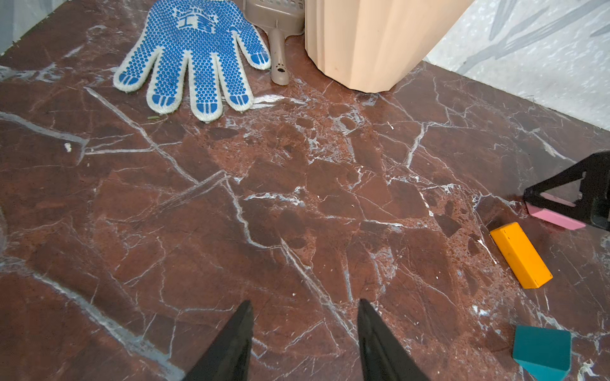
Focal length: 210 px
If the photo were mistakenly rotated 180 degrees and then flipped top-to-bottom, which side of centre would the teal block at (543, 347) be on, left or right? left
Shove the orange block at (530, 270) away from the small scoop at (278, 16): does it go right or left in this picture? right
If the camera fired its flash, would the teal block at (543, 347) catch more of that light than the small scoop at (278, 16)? yes
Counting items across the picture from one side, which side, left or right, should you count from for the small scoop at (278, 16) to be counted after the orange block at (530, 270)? right
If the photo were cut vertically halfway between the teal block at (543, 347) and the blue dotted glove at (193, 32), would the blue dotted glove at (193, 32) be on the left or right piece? left
